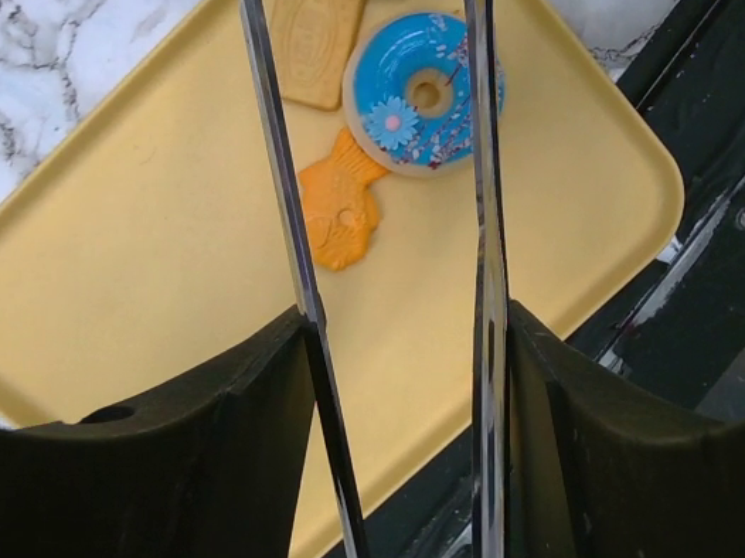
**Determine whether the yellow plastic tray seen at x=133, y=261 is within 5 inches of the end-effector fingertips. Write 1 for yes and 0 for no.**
0

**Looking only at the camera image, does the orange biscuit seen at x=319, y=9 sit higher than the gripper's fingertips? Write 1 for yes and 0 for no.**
1.

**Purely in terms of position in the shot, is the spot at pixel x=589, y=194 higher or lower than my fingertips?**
The spot at pixel x=589, y=194 is higher in the shot.

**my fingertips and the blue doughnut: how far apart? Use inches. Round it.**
4 inches from the fingertips.

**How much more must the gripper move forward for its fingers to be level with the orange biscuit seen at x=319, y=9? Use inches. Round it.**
6 inches forward.

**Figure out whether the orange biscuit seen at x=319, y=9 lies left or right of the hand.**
Hmm, left.

